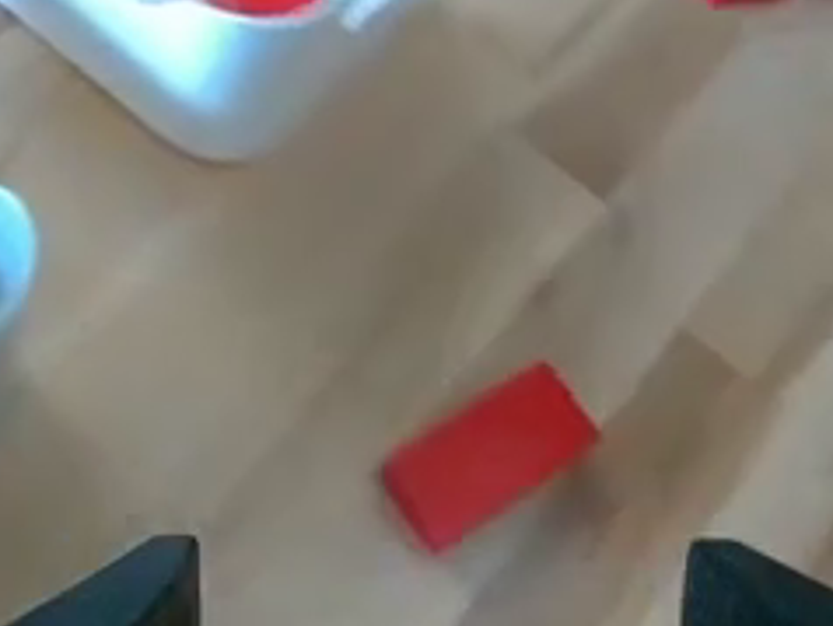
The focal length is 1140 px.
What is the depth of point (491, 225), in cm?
37.1
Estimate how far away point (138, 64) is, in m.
0.33
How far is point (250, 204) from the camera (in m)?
0.36
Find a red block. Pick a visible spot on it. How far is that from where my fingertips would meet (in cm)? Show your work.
Where the fingertips would meet: at (463, 597), depth ~ 11.0 cm
Red block: at (502, 445), depth ~ 32.9 cm
Forward = object depth - fingertip depth = 32.9 - 11.0 = 21.9 cm
Right of the fingertips ~ 3.2 cm
Down from the fingertips ~ -0.6 cm
Distance = sqrt(forward**2 + right**2 + down**2) = sqrt(21.9**2 + 3.2**2 + (-0.6)**2) = 22.1 cm
